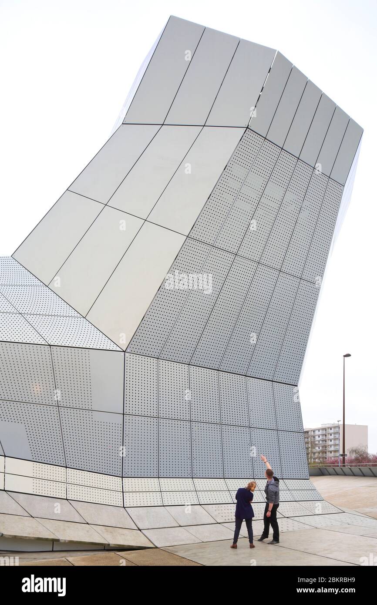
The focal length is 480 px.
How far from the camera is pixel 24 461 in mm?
9273

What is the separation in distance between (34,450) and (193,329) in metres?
4.78

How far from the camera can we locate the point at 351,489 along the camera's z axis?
17.9 meters

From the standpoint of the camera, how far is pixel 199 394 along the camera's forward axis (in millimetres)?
12133

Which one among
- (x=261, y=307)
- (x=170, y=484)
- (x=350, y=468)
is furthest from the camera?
(x=350, y=468)

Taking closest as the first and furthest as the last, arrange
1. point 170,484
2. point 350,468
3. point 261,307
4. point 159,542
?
point 159,542, point 170,484, point 261,307, point 350,468

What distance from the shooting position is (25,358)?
402 inches

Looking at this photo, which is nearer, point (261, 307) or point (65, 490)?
point (65, 490)

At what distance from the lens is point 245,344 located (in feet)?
43.8

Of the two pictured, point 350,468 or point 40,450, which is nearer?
point 40,450

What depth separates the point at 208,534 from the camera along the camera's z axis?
966 cm

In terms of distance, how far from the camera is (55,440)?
9891mm

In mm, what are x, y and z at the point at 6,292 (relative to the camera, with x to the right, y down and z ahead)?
(-4342, -244, 11578)

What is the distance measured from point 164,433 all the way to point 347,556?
4.91m

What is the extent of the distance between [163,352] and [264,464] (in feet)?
13.1

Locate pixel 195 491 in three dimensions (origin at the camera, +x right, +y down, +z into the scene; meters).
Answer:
(0.15, 4.27, 10.93)

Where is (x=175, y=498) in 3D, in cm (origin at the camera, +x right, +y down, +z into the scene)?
(-28, 426, 1054)

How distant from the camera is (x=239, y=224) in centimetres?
1275

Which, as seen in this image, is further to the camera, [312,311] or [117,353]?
[312,311]

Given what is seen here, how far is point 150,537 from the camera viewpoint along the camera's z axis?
8.95 meters

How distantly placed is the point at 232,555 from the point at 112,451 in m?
3.64

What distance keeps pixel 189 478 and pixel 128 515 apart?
1999mm

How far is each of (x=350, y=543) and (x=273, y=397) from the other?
535 cm
